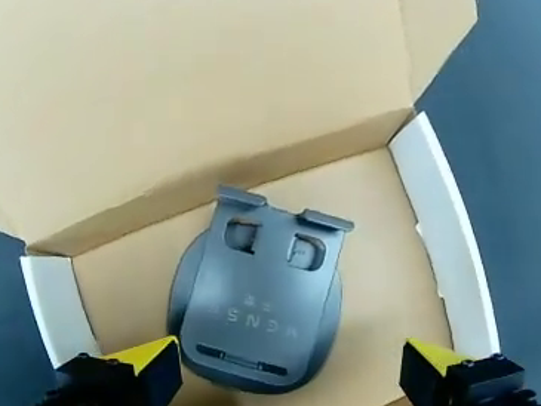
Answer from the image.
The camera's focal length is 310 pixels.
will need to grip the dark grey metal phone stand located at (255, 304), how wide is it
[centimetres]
8.0 cm.
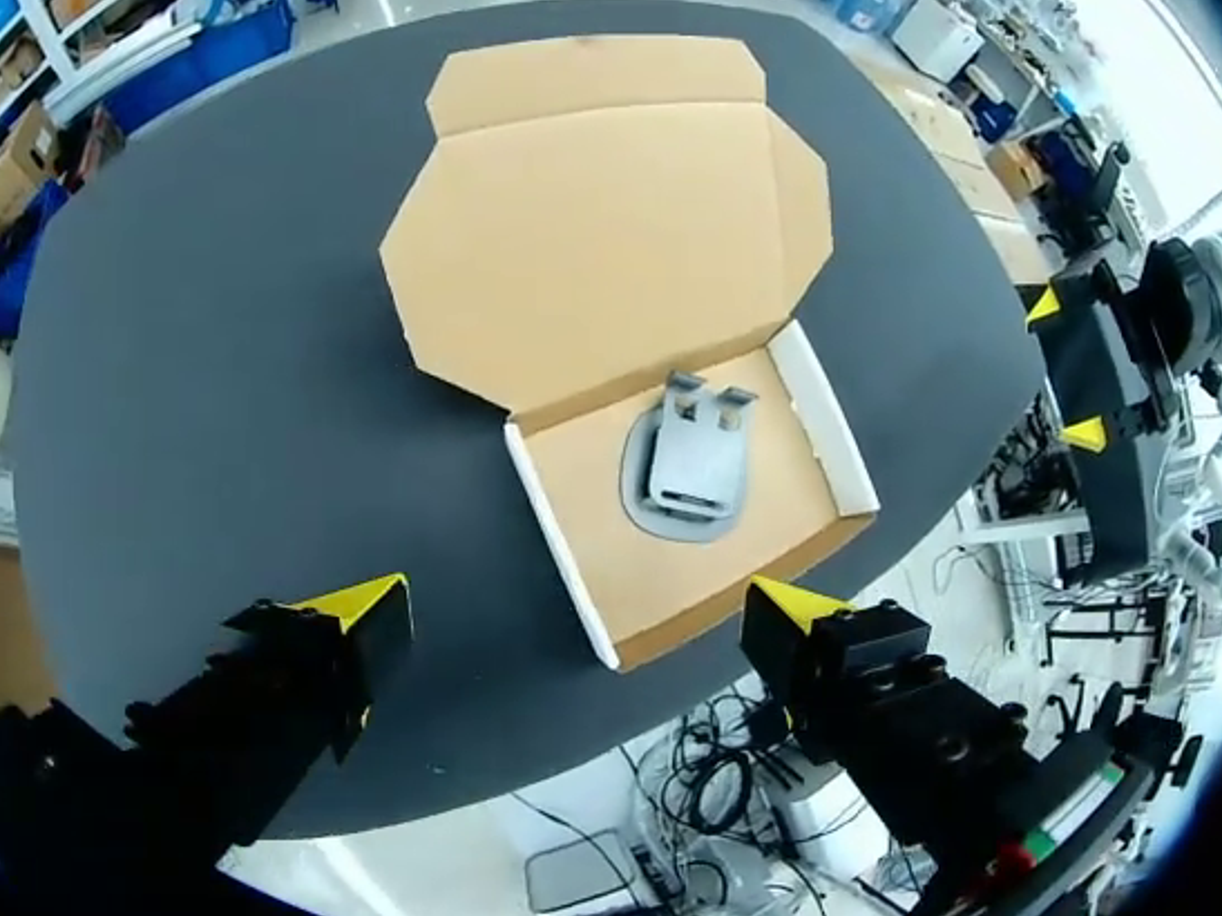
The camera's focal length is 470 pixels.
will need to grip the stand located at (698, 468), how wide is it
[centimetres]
7.5 cm.
